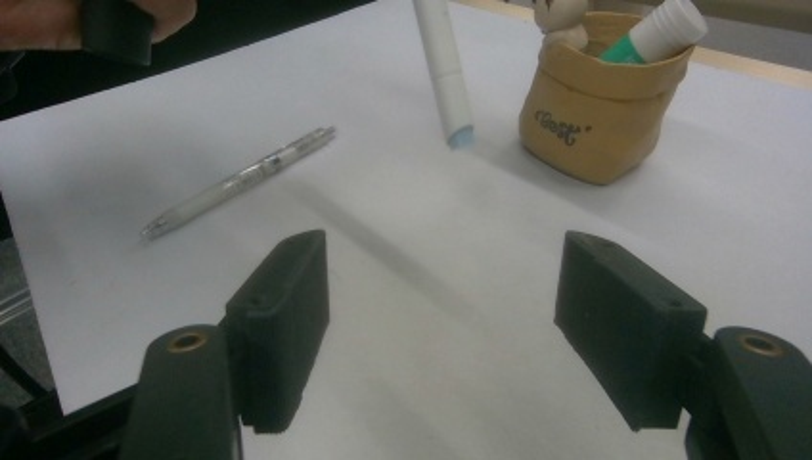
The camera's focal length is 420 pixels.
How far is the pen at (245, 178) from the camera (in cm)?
27.9
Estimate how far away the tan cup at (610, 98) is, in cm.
23.8
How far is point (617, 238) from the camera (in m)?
0.228
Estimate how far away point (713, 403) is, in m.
0.062
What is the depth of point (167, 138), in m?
0.329
